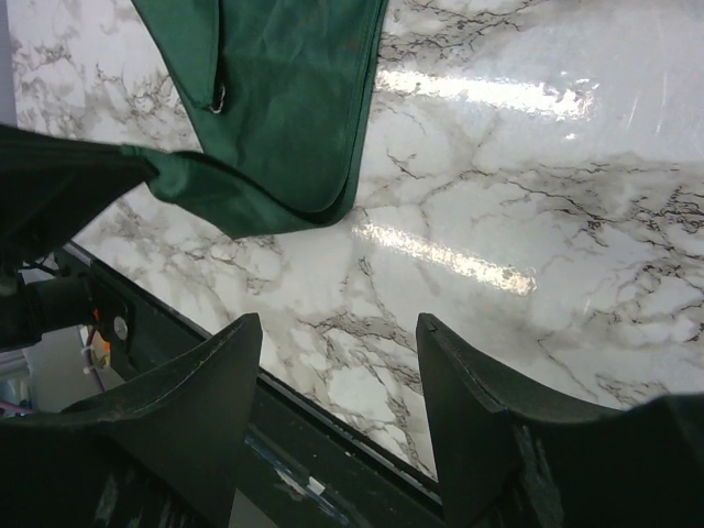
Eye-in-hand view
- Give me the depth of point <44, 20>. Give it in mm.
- 505 millimetres
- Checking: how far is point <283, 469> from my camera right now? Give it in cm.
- 37.6 centimetres
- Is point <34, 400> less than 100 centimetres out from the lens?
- yes
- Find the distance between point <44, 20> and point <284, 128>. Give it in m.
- 0.418 metres
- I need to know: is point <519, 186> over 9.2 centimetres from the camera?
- yes
